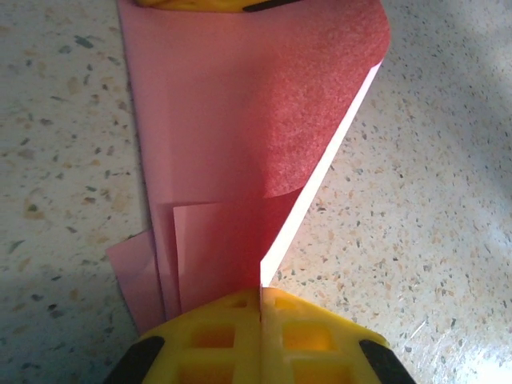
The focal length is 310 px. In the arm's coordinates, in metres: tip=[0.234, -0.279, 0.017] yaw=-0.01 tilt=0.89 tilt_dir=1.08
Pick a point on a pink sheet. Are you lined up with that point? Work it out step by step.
Pink sheet: pixel (244, 96)
Where the gripper would land if lowered straight down: (249, 304)
Error right in the picture ≈ -0.005 m
Error up in the picture ≈ 0.074 m
Picture right, in the arm's axes = (cos(yaw), sin(yaw)) = (cos(-0.01), sin(-0.01)) = (1.000, -0.010)
Picture up, in the arm's axes = (-sin(yaw), cos(yaw)) = (0.010, 1.000)
Move = error right · picture right + error up · picture up = -0.005 · (1.000, -0.010) + 0.074 · (0.010, 1.000) = (-0.004, 0.074) m
New position = tip + move = (0.234, -0.279) + (-0.004, 0.074) = (0.230, -0.205) m
Distance to move = √((-0.004)² + 0.074²) = 0.074 m
Lined up (within 0.02 m)? 0.074 ≥ 0.02, so no
